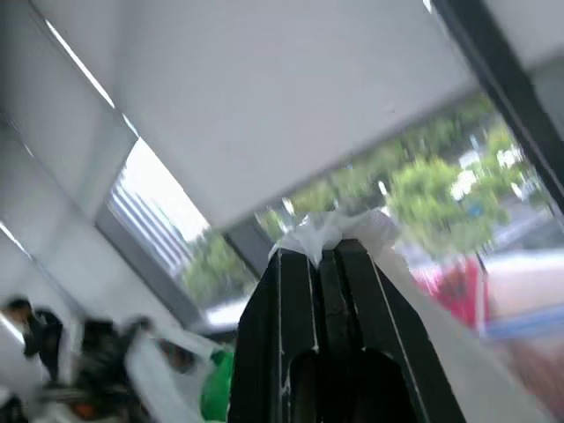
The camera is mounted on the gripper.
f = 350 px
Q: camera-to-surface at (346,222) minus camera-to-surface at (306,317) (millimetres)? A rough figure will do. Format: JSON
A: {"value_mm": 31}
Q: i need the depth for the surface at (285,307)
Answer in millimetres. A rough figure will do. Format: JSON
A: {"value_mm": 66}
Q: Looking at this photo, what's the depth of the surface at (374,323) (millimetres)? A rough figure will do. Format: JSON
A: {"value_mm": 63}
Q: What is the distance between the camera and the surface at (318,276) (millimetres)? A rough figure will do. Format: JSON
A: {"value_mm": 77}
Q: What's the camera depth reading for the surface at (343,216) (millimetres)? A rough figure will do. Format: JSON
A: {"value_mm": 98}
